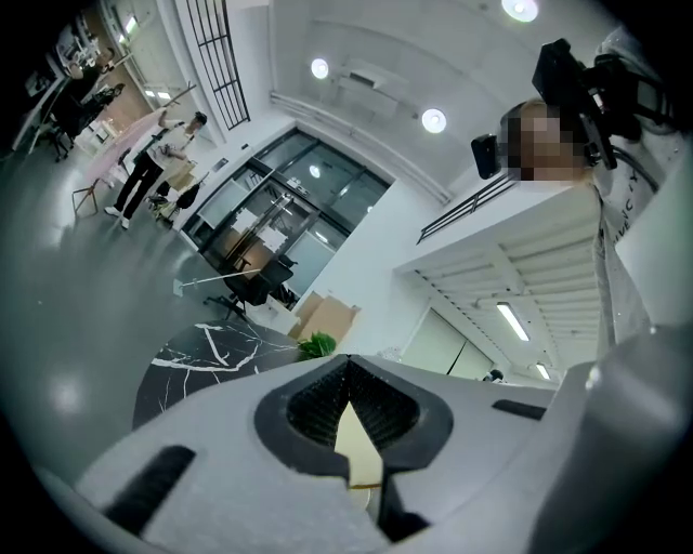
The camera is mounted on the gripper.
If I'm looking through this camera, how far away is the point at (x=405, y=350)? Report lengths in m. 3.250 metres
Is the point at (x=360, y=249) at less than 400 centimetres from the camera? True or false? True
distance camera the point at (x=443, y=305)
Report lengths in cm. 353.6 centimetres
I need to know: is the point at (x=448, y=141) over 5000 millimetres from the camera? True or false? False
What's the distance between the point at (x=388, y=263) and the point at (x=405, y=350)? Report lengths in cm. 192.0 centimetres
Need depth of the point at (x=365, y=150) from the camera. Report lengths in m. 3.770 metres
